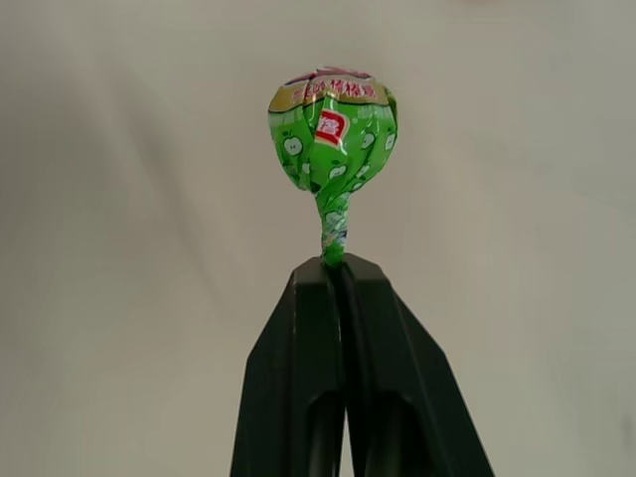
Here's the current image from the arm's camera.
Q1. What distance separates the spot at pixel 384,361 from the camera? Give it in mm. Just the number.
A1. 62

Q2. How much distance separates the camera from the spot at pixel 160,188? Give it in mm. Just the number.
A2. 188

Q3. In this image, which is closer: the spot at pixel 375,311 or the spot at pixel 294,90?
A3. spot at pixel 375,311

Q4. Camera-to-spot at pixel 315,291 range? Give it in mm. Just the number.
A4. 78

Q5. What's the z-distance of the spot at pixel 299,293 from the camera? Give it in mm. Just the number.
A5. 77

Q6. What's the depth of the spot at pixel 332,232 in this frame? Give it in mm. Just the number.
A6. 98

